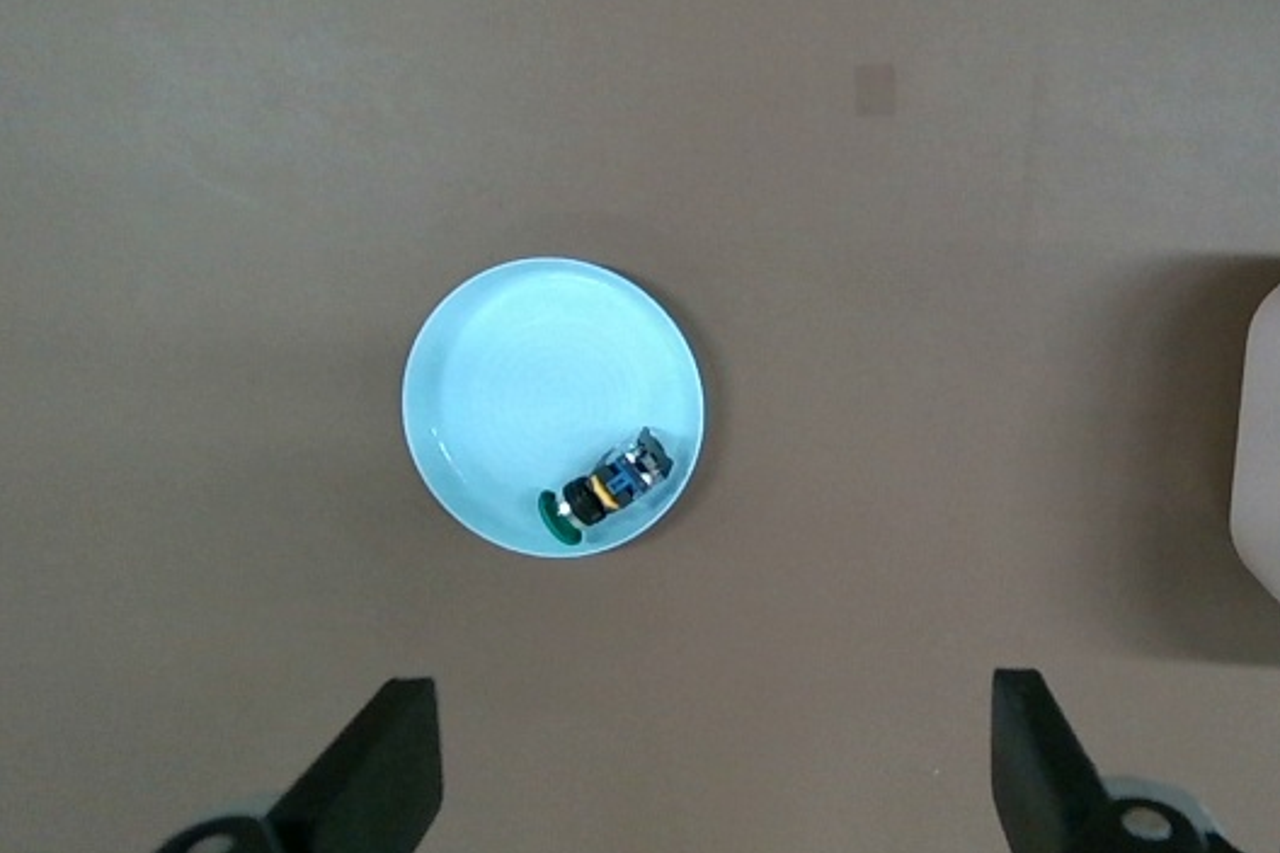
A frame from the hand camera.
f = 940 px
How wide must the gripper open to fit around the blue plate?
That'd be about 0.19m.

